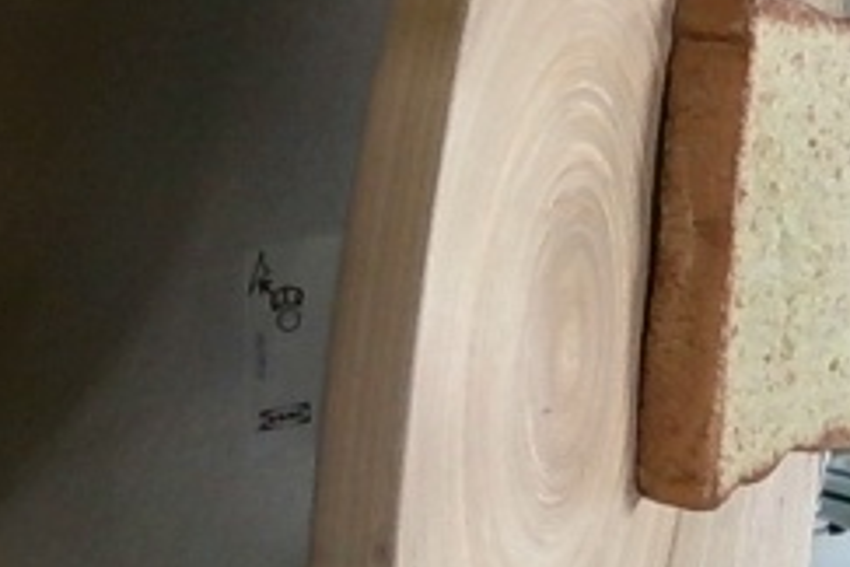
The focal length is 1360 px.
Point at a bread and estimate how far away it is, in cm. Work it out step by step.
Location: (813, 131)
Edge pixels: (784, 451), (822, 16)
Size in pixels = √((822 − 784)² + (451 − 16)²) = 437 px
True size ≈ 9.5 cm
Distance = focal length × true size ÷ size in pixels = 1360 × 9.5 ÷ 437 = 29.6 cm
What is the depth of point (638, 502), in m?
0.277
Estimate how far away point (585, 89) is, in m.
0.233
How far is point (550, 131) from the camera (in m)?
0.220
